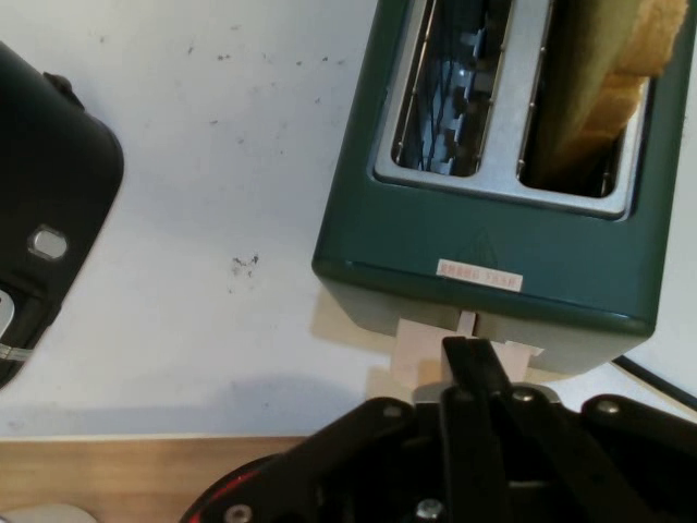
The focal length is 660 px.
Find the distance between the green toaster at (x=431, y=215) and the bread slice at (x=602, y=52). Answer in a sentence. It comes to 3.3 inches.
